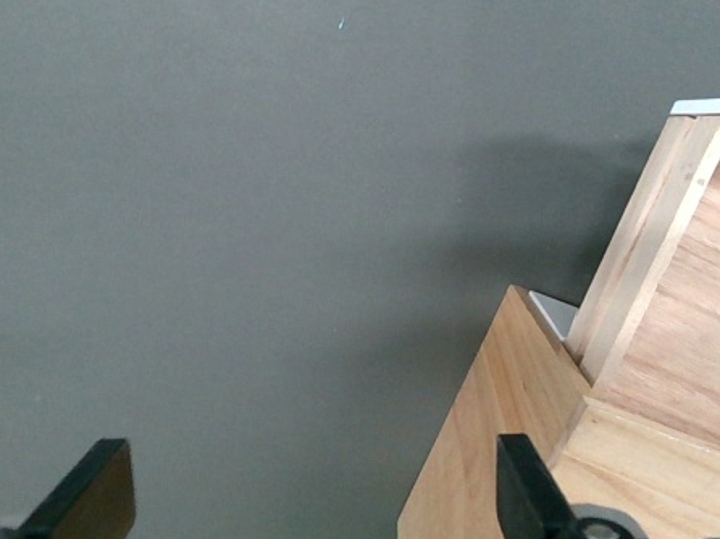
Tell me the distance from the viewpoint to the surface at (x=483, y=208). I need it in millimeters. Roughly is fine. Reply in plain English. The surface at (x=483, y=208) appears at a camera distance of 516 mm.
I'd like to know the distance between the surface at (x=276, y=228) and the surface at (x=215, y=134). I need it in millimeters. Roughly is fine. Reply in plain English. The distance from the surface at (x=276, y=228) to the surface at (x=215, y=134) is 92 mm.
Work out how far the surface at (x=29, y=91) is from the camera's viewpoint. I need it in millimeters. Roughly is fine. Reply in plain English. The surface at (x=29, y=91) appears at a camera distance of 500 mm.
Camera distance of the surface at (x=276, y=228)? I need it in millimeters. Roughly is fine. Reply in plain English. Along the camera's viewing axis, the surface at (x=276, y=228) is 527 mm out.
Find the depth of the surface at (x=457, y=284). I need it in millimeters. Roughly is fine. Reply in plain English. From the lens, the surface at (x=457, y=284) is about 537 mm away.
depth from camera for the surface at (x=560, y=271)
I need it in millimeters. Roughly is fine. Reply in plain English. Looking through the camera, the surface at (x=560, y=271) is about 530 mm away.
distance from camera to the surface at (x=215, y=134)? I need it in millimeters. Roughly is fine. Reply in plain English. The image puts the surface at (x=215, y=134) at a depth of 506 mm.
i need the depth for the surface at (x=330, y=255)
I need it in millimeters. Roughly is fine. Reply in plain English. The camera is separated from the surface at (x=330, y=255) by 533 mm.
